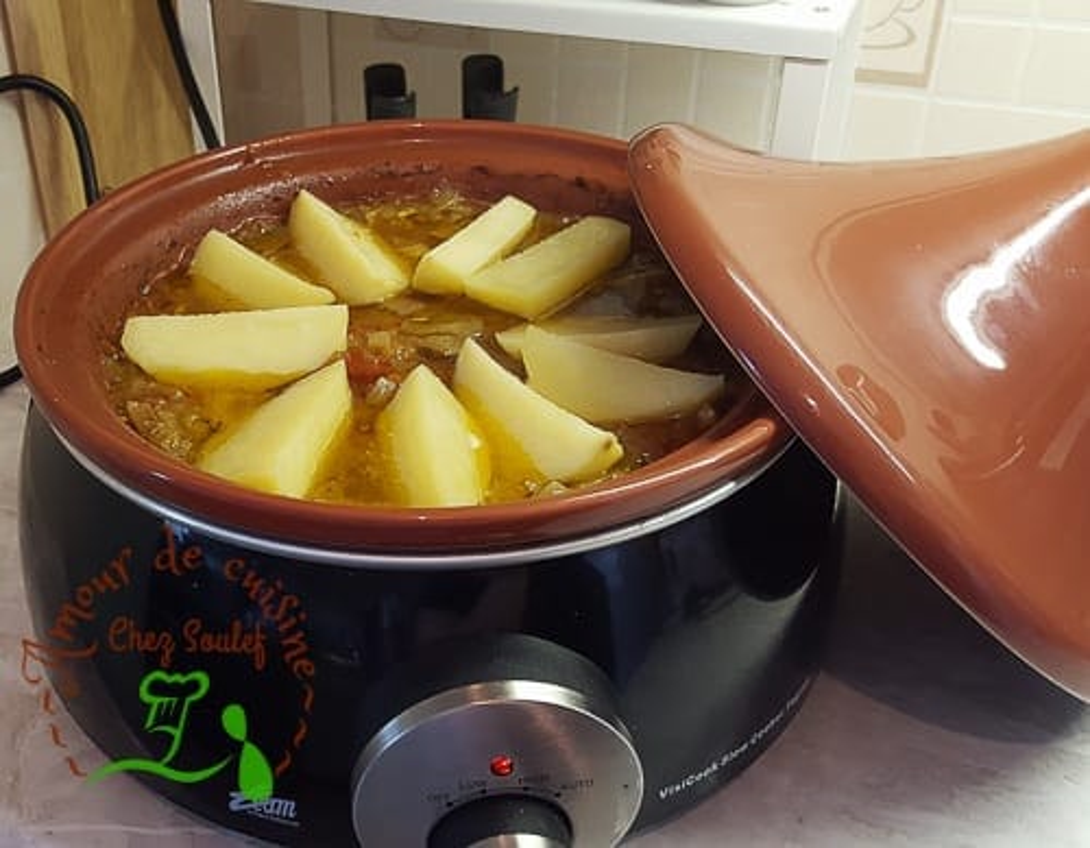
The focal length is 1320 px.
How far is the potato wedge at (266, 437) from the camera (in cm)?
56.3
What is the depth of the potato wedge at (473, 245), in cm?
70.1
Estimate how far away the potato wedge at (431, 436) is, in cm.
56.7
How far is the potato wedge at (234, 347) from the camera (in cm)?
61.4
